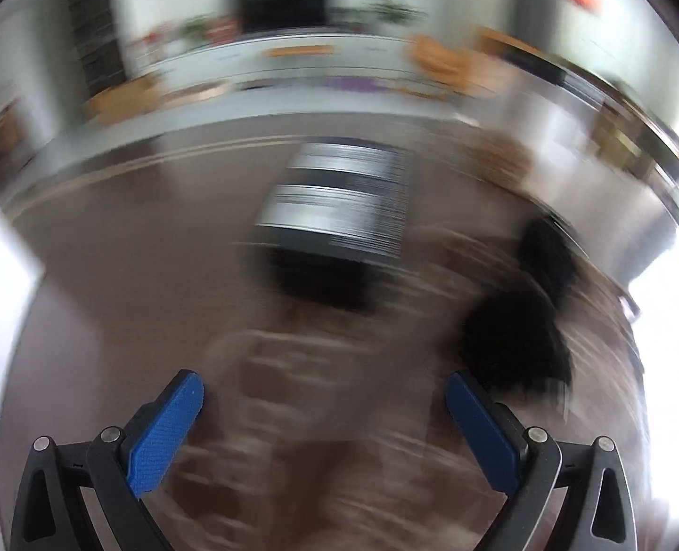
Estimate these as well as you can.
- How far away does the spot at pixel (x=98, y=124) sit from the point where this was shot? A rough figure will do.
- 169 cm
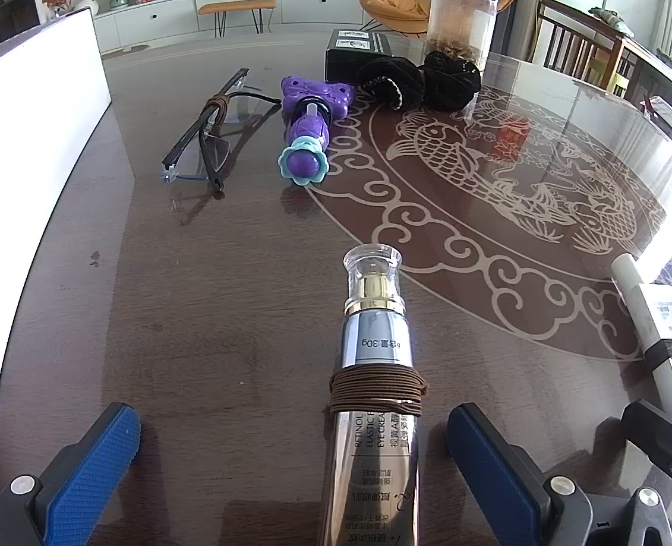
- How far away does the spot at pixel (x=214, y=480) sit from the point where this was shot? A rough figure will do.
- 9 cm
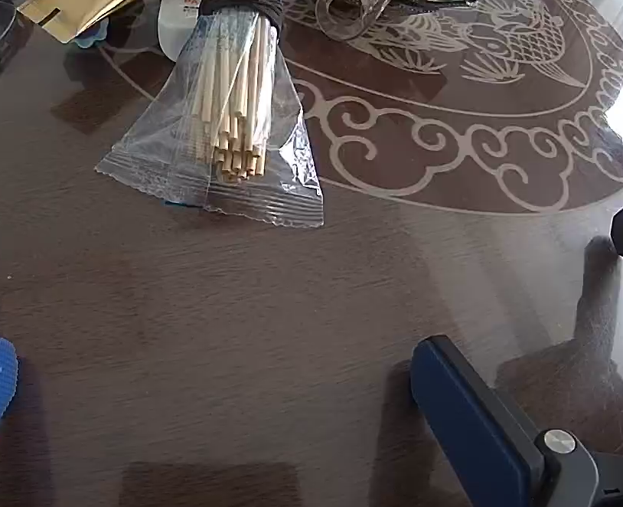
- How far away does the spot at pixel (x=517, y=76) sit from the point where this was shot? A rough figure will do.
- 21 cm
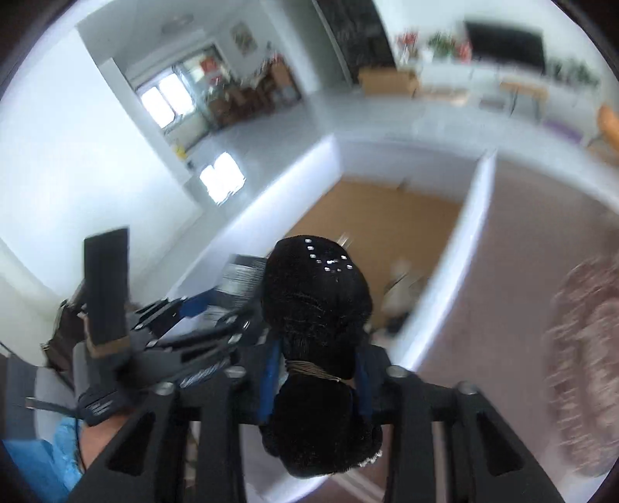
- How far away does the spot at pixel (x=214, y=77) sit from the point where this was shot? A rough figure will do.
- 341 cm
